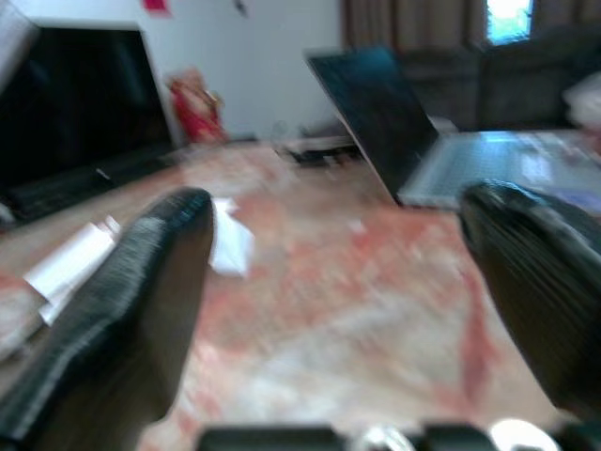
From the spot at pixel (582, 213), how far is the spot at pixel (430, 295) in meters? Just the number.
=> 0.273
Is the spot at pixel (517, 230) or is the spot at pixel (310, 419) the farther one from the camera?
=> spot at pixel (310, 419)
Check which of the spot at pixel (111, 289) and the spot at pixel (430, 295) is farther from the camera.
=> spot at pixel (430, 295)
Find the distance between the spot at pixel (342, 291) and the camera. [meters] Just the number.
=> 0.351
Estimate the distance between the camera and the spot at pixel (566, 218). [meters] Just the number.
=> 0.068
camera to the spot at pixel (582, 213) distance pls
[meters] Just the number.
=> 0.070
